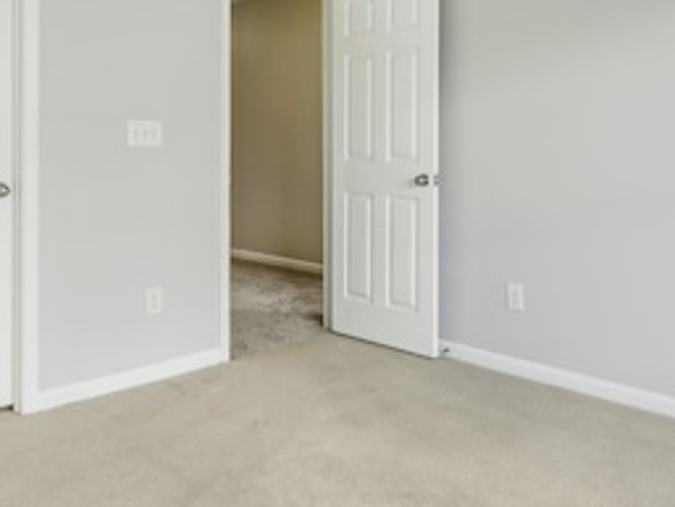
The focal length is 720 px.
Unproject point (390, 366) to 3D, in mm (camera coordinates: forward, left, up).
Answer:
(3659, -263, -522)

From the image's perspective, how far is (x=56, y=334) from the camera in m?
3.14

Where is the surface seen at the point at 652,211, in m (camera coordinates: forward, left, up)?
(2.95, -1.30, 0.19)

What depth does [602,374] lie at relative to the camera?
321 cm

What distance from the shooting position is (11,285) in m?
3.05

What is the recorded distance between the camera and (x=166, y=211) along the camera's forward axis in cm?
341

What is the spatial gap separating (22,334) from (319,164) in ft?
11.0

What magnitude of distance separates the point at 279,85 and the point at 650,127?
13.1ft

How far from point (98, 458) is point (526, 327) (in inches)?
75.2

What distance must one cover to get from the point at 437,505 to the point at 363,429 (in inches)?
24.2

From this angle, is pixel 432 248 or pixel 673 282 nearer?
pixel 673 282

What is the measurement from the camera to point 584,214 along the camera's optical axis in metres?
3.16

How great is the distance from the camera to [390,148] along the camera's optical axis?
3767 mm

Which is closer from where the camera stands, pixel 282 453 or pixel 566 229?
pixel 282 453

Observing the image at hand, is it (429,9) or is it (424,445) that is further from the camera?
(429,9)

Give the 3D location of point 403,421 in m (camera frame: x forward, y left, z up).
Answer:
(2.99, -0.26, -0.64)

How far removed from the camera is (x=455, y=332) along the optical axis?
377cm

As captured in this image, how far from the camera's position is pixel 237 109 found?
674 centimetres

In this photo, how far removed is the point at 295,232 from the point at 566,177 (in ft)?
11.3

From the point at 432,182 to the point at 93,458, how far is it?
1.91 m

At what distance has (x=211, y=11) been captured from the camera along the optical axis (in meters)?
3.40
